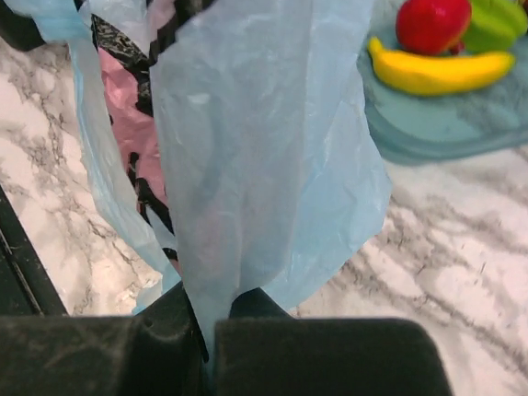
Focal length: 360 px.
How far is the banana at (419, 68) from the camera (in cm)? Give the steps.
True span ≈ 13.8 cm
Edges: (372, 63), (500, 78)
Apparent span = √((500 - 372)² + (78 - 63)²) = 129 px
Depth = focal length × true span / apparent span = 360 × 13.8 / 129 = 38.5 cm
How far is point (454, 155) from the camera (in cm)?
39.5
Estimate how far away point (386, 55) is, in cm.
40.9
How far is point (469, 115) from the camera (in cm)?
41.0
